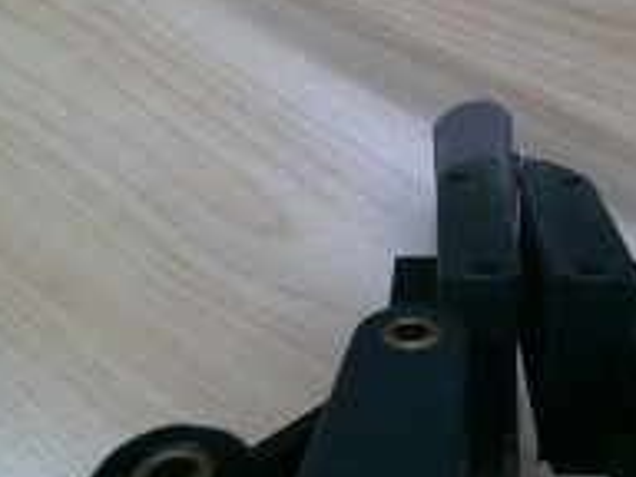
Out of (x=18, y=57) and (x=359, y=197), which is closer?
(x=359, y=197)

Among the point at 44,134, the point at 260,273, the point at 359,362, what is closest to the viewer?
the point at 359,362

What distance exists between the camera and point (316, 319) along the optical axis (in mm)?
128

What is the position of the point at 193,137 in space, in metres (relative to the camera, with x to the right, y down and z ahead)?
(-0.024, -0.021, 0.151)

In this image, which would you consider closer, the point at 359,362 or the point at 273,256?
the point at 359,362

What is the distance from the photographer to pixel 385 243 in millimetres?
133

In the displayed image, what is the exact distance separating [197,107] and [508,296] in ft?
0.32

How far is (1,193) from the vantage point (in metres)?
0.15

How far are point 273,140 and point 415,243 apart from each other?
38 millimetres

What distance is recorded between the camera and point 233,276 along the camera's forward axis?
135 mm

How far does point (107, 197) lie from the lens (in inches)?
5.82

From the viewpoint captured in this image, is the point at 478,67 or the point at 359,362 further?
the point at 478,67

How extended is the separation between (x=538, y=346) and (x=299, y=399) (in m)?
0.05

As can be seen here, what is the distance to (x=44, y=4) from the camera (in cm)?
17.7

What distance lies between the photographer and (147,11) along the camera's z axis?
171mm

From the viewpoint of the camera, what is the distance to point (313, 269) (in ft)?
0.43

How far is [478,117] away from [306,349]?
0.159 feet

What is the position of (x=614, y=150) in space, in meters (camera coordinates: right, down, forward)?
(0.058, -0.017, 0.134)

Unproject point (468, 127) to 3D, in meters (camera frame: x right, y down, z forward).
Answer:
(0.024, -0.017, 0.110)

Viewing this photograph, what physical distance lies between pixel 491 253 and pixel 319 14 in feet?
0.33

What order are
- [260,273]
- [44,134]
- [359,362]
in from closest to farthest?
[359,362] → [260,273] → [44,134]

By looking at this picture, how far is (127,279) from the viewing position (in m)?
0.14

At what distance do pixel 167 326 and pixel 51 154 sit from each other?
1.89 inches
